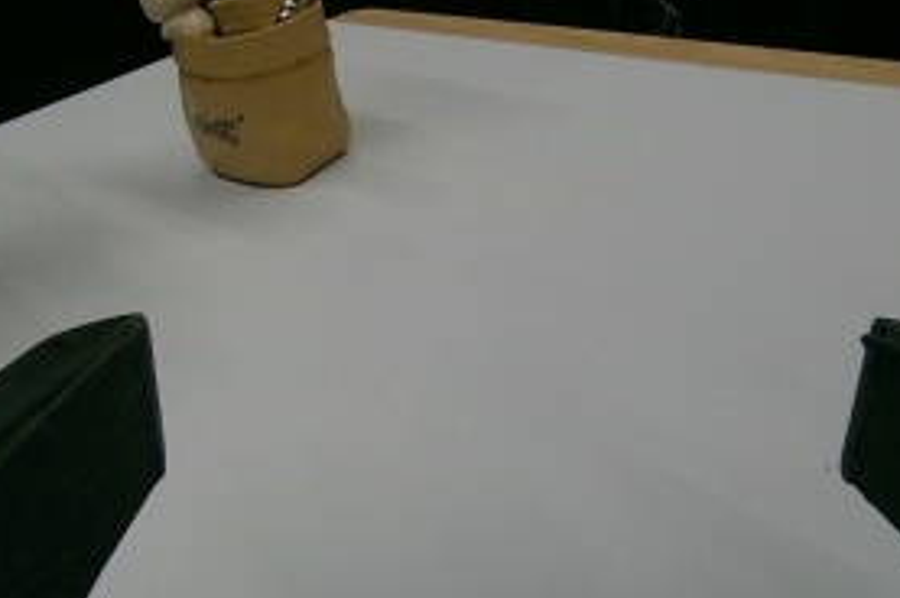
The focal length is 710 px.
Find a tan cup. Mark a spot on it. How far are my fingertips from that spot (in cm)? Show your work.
Where the fingertips would meet: pixel (493, 353), depth ~ 11.2 cm
Tan cup: pixel (268, 125), depth ~ 33.7 cm
Forward = object depth - fingertip depth = 33.7 - 11.2 = 22.5 cm
Right of the fingertips ~ -9.0 cm
Down from the fingertips ~ -9.6 cm
Distance = sqrt(forward**2 + right**2 + down**2) = sqrt(22.5**2 + (-9.0)**2 + (-9.6)**2) = 26.1 cm
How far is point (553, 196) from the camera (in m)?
0.312
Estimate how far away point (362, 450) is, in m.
0.209
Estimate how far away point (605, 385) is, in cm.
21.7
